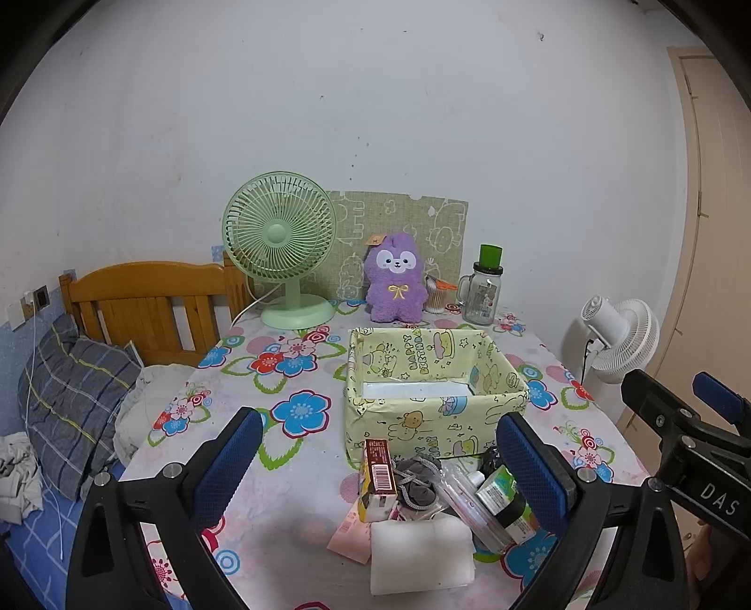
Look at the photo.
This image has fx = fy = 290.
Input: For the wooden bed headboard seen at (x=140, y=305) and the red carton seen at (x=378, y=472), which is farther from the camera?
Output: the wooden bed headboard
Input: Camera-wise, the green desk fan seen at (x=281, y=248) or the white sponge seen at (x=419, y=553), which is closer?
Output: the white sponge
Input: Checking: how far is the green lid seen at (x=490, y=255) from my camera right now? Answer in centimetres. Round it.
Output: 60 centimetres
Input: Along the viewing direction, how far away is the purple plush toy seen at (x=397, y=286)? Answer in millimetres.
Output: 626 millimetres
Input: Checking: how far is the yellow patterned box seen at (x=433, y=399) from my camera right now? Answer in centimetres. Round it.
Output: 26 centimetres
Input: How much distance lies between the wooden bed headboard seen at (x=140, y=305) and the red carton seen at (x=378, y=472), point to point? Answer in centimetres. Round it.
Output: 92 centimetres
